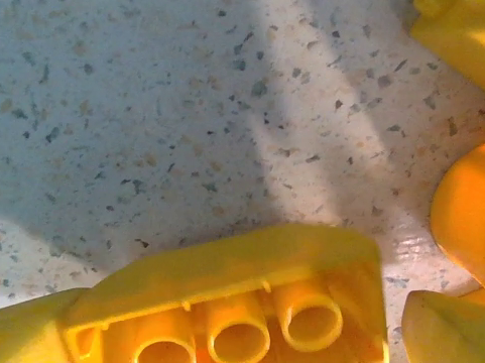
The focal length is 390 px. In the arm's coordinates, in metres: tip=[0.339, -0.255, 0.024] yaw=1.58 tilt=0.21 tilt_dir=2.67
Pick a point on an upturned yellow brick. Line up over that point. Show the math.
Upturned yellow brick: at (235, 323)
Going straight down, the gripper lands at: (250, 311)
Gap right in the picture ~ -0.005 m
Gap up in the picture ~ 0.006 m (measured in the arm's xy plane; from this camera angle, the point appears below the landing spot)
Picture right, in the arm's axes = (cos(yaw), sin(yaw)) = (cos(1.58), sin(1.58)) = (-0.009, 1.000)
Picture up, in the arm's axes = (-sin(yaw), cos(yaw)) = (-1.000, -0.009)
Move = gap right * picture right + gap up * picture up = -0.005 * (-0.009, 1.000) + 0.006 * (-1.000, -0.009) = (-0.006, -0.005) m
Goal = tip + move = (0.339, -0.255) + (-0.006, -0.005) = (0.333, -0.260) m
Length of the move = sqrt((-0.006)**2 + (-0.005)**2) = 0.008 m
Lined up already (within 0.02 m)? 0.008 < 0.02, so yes
